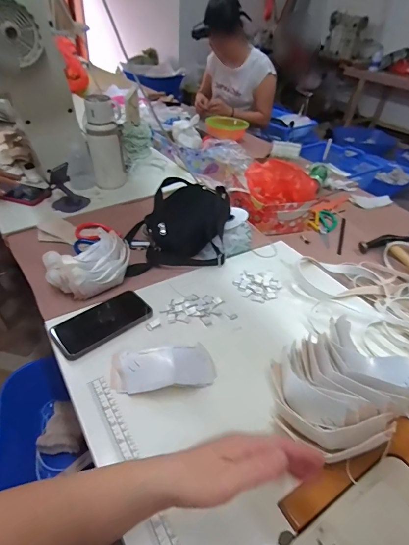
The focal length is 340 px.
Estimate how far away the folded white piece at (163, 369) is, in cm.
48.4
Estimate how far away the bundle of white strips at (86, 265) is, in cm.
67.0
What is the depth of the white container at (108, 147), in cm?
90.4
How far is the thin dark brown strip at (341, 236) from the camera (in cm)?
100.0
